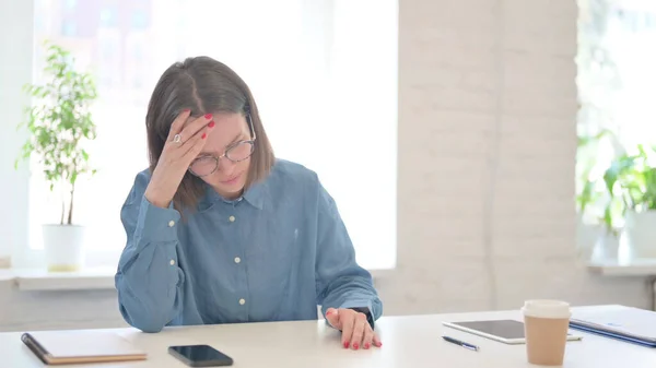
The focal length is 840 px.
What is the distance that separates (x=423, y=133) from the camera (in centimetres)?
292

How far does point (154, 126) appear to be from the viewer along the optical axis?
5.90ft

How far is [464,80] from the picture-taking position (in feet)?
9.81

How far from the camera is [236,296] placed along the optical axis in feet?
6.03

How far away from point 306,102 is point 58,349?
1.80 meters

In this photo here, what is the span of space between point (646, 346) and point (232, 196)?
35.9 inches

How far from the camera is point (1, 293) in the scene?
7.97ft

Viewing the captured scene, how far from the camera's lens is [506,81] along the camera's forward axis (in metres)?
3.07

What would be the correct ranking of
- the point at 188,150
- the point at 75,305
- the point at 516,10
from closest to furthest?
the point at 188,150 < the point at 75,305 < the point at 516,10

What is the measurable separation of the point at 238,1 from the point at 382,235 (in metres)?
0.97

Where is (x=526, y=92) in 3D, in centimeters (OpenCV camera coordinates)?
(74, -34, 311)

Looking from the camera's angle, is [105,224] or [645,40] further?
[645,40]

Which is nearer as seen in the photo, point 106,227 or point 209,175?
point 209,175

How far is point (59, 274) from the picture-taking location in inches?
96.3

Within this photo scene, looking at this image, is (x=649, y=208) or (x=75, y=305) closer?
(x=75, y=305)

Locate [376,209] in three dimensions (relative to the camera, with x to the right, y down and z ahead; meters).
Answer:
(0.17, 0.09, 2.98)

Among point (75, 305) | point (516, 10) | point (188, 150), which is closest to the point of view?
point (188, 150)

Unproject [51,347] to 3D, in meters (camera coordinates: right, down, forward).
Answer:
(-0.45, 0.27, 1.37)

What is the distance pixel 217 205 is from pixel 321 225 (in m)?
0.25

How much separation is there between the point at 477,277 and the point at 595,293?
0.55 m

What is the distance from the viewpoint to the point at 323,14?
10.0ft

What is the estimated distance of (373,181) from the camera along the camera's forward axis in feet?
9.80

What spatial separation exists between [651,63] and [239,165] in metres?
2.43
